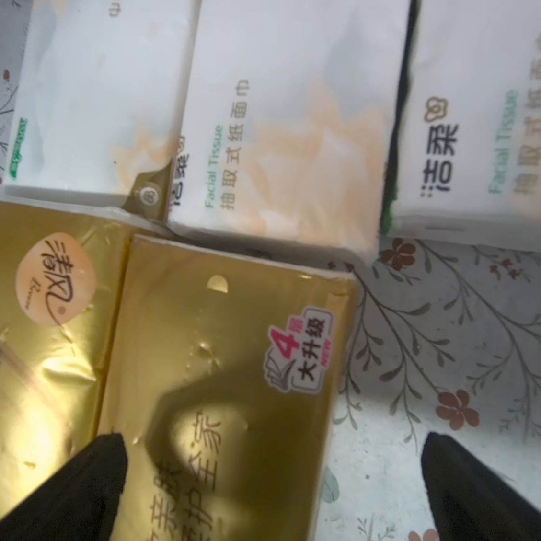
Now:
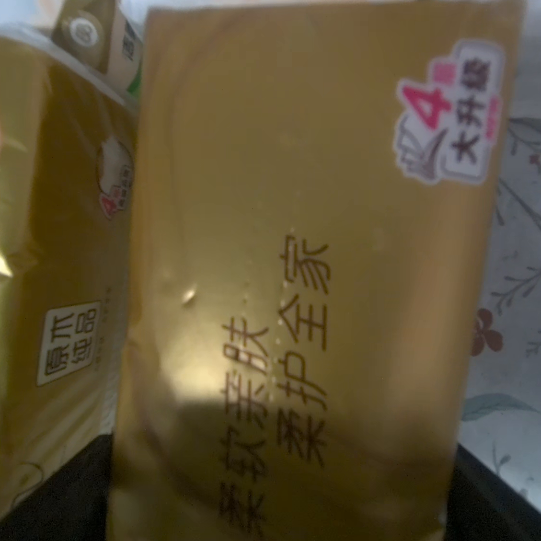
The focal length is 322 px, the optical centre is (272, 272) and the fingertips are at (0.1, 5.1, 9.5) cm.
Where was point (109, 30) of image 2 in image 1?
[165, 191]
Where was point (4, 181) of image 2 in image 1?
[95, 313]
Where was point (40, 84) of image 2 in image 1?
[123, 246]
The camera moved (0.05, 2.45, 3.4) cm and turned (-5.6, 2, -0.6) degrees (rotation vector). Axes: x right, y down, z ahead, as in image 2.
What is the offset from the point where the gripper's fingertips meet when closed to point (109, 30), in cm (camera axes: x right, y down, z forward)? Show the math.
Match in image 1: (165, 191)
Lens distortion: small
Corrected for the turn = (165, 191) rotated by (5.6, -2, 0.6) degrees = (150, 154)
Shift in y = 154 - 30 = 124 px
Pixels from centre = 154 - 272 = -118 px
Depth = (focal length · move down - pixels from centre · move ahead) / shift = (322 · 2.45 - (-118) · 3.4) / 124 = (788.9 - (-401.2)) / 124 = 1190.1 / 124 = 9.6 cm
Right of the camera ≈ -4.9 cm
Down from the camera ≈ -6.8 cm
From the fingertips = (right, down, depth) - fingertips = (-4.9, -6.8, 9.6) - (0.1, 5.1, 9.5) = (-5.0, -11.9, 0.1) cm
Is that point where the fingertips would close? no
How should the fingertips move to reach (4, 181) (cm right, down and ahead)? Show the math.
Match in image 1: (95, 313)
Lens distortion: small, but non-square pixels can throw off triangulation
Depth ≈ 8.5 cm
Right of the camera ≈ -7.1 cm
Down from the camera ≈ -2.2 cm
From the fingertips = (right, down, depth) - fingertips = (-7.1, -2.2, 8.5) - (0.1, 5.1, 9.5) = (-7.2, -7.3, -1.0) cm
Is that point where the fingertips would close? no
